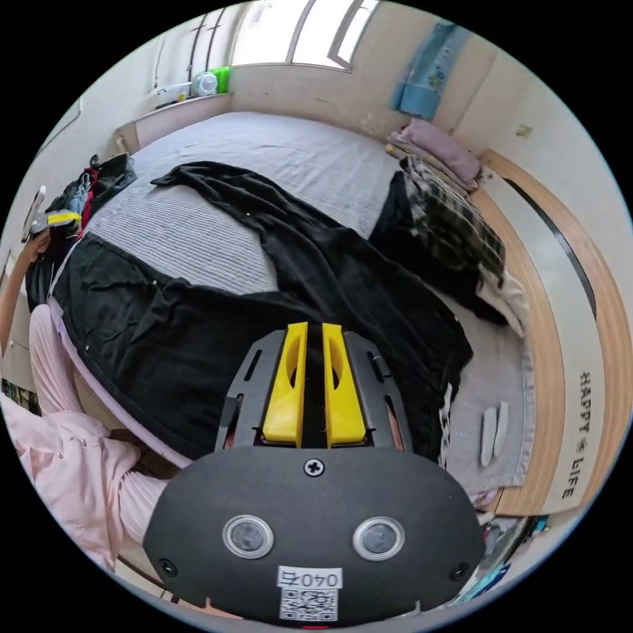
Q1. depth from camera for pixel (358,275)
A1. 34.5 centimetres

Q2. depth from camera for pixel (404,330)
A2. 31.8 centimetres

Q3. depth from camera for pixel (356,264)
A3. 34.8 centimetres

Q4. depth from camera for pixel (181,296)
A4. 24.7 centimetres

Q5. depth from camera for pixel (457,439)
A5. 27.1 centimetres

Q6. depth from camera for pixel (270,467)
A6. 4.3 centimetres

